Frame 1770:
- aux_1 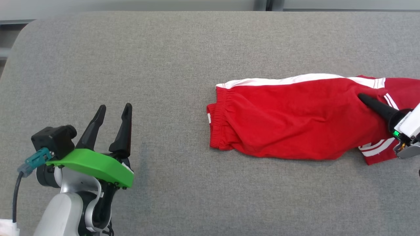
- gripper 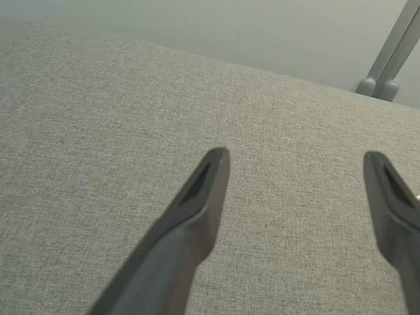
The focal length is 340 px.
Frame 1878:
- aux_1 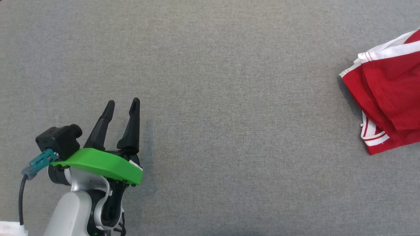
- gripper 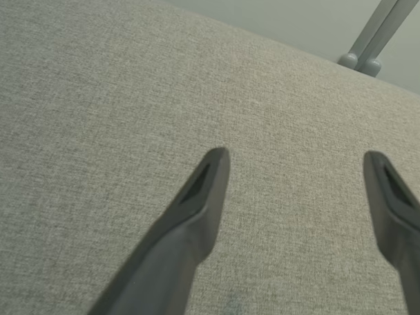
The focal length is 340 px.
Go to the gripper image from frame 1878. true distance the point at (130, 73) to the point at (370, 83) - 24.1 centimeters
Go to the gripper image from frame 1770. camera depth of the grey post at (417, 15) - 52.7 centimeters
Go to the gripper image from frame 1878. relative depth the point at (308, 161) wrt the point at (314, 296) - 5.6 centimeters
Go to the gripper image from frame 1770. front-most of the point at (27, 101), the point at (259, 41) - the point at (27, 101)
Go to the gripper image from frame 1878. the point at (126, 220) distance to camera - 17.9 centimeters
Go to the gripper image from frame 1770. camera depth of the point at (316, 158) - 28.3 centimeters
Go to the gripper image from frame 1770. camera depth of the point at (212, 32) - 60.1 centimeters
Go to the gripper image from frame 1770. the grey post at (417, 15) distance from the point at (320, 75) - 20.5 centimeters
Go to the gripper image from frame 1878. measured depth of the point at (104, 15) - 27.8 centimeters
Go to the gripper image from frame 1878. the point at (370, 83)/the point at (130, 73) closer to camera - the point at (130, 73)
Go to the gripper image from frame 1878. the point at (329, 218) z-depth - 20.7 centimeters
